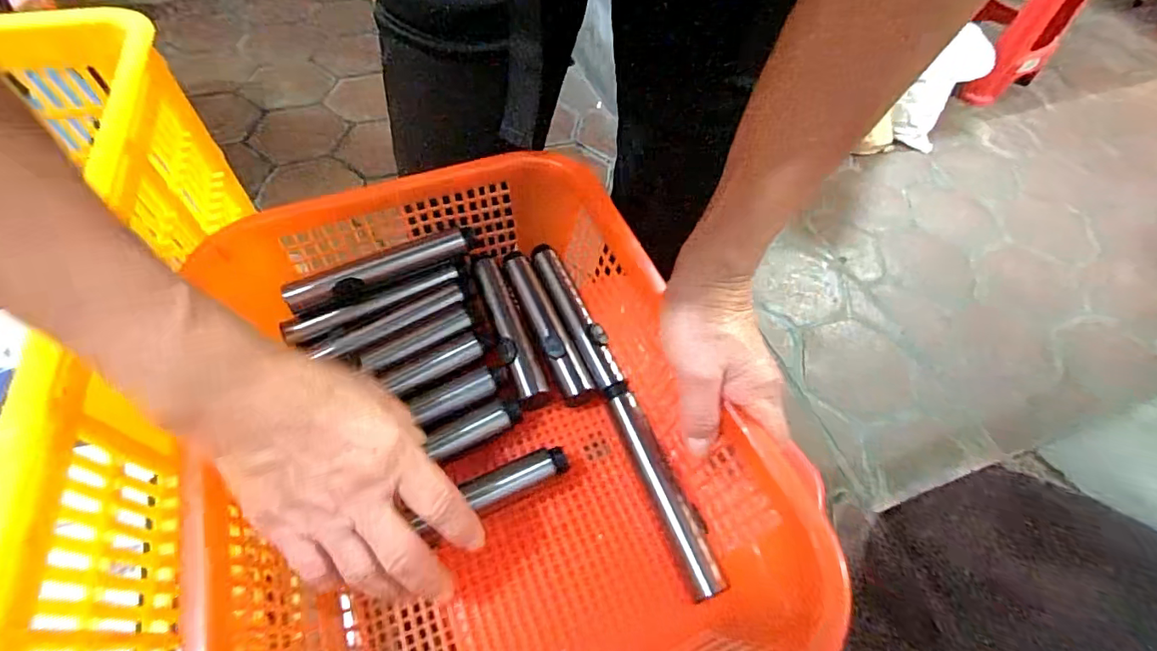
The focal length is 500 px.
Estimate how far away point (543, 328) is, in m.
0.40
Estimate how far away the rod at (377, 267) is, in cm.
39.4
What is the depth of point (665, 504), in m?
0.34
